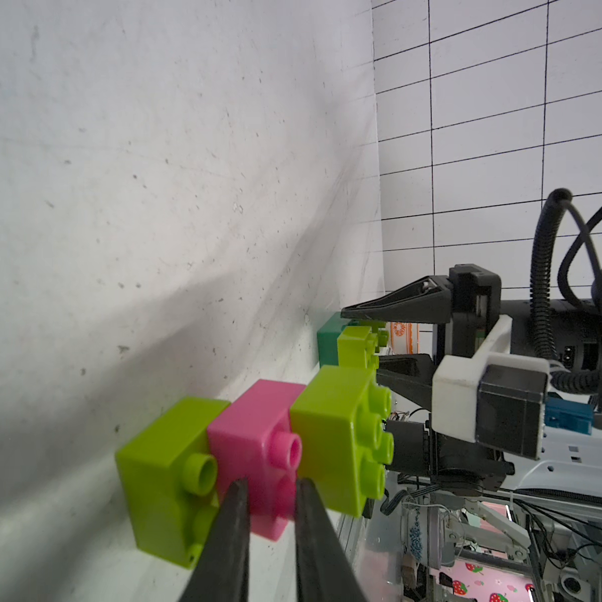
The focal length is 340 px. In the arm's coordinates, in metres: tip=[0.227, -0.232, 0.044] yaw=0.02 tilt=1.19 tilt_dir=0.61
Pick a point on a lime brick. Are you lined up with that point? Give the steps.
Lime brick: at (168, 469)
Spot straight below the gripper: (255, 492)
Offset right in the picture: about -0.020 m
Offset up in the picture: about 0.010 m
Picture right, in the arm's axes = (cos(yaw), sin(yaw)) = (cos(0.02), sin(0.02)) = (1.000, 0.020)
Picture up, in the arm's axes = (-sin(yaw), cos(yaw)) = (-0.020, 1.000)
Move = offset right * picture right + offset up * picture up = -0.020 * (1.000, 0.020) + 0.010 * (-0.020, 1.000) = (-0.020, 0.010) m
New position = tip + move = (0.227, -0.232) + (-0.020, 0.010) = (0.207, -0.222) m
Length of the move = sqrt((-0.020)^2 + 0.010^2) = 0.022 m
Lined up (within 0.02 m)? 0.022 >= 0.02, so no
